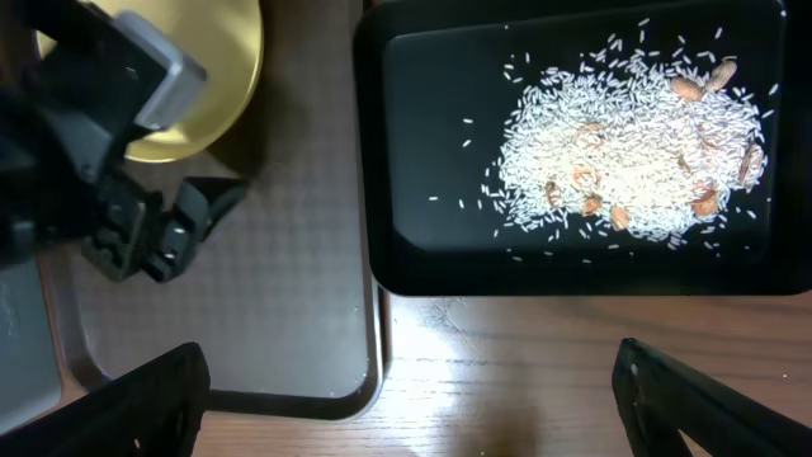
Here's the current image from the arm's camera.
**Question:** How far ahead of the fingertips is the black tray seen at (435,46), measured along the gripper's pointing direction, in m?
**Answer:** 0.236 m

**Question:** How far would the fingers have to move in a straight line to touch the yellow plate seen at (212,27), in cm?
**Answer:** 31.6 cm

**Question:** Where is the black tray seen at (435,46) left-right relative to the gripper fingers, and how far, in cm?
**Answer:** right 2.1 cm

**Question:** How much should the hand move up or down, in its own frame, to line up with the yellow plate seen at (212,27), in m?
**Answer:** up 0.080 m

